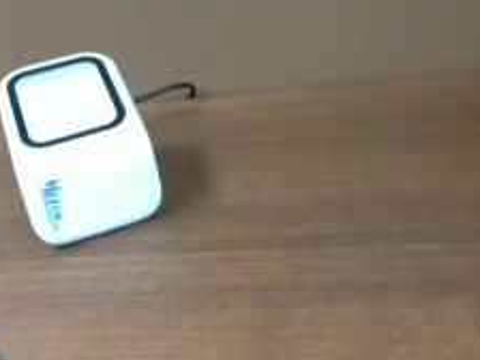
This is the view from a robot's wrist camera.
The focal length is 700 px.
- Distance of the white scanner from the lens?
1. 0.22 metres
2. 0.94 metres
3. 0.45 metres
- 3
- Estimate the white scanner's real width, not how big it looks in the image.
1. 0.19 metres
2. 0.02 metres
3. 0.09 metres
4. 0.04 metres
- 3
